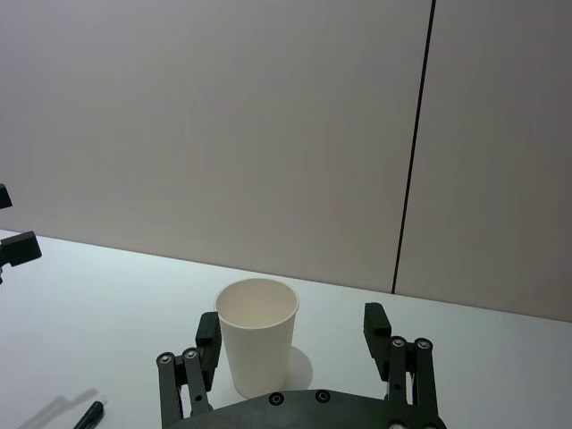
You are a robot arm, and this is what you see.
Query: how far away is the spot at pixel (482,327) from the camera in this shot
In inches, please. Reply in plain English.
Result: The range from the camera to the spot at pixel (482,327) is 19.1 in.
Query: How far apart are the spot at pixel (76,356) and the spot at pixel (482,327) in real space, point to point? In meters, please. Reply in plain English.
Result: As the crow flies, the spot at pixel (76,356) to the spot at pixel (482,327) is 0.541 m.
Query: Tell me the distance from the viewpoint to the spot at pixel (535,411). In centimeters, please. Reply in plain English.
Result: Measured from the camera, the spot at pixel (535,411) is 37.3 cm away.
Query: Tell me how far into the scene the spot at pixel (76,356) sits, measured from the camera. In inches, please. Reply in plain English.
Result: Seen from the camera, the spot at pixel (76,356) lies at a depth of 17.5 in.
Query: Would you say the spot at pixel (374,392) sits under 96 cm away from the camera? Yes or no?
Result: Yes
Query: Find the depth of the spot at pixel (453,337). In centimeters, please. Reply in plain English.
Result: Looking through the camera, the spot at pixel (453,337) is about 46.8 cm away.
